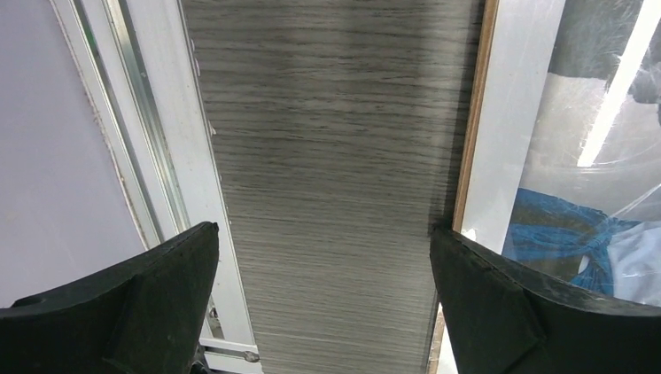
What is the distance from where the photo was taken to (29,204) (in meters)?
0.17

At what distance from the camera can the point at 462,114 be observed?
12.0cm

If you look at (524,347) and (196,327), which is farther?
(196,327)

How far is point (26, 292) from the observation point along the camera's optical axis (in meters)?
0.18

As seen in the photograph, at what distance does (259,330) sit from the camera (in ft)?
0.69

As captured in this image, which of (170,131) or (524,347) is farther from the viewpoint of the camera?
(170,131)

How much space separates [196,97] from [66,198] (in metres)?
0.10

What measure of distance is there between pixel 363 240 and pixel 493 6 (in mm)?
95

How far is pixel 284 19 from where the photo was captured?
11.3 cm

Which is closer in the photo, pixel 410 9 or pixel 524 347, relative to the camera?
pixel 524 347

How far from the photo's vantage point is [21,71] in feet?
0.53

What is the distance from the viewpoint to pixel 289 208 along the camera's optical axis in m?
0.15

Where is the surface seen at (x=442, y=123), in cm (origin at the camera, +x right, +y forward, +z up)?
(3.6, 12.3, 2.0)

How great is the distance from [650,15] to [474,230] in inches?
3.15

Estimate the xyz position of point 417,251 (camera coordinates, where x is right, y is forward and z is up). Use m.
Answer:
(0.036, 0.156, -0.026)

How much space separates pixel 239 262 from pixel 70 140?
0.11 m

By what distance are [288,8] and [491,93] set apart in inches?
2.53

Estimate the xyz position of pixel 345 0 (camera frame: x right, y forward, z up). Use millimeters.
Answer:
(4, 107, 53)

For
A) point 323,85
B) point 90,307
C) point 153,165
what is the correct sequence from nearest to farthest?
point 90,307, point 323,85, point 153,165

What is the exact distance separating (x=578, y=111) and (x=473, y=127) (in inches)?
1.17

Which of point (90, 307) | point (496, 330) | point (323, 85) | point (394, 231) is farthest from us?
point (394, 231)

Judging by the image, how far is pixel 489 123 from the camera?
11.7 centimetres

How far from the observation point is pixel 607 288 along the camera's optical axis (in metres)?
0.14
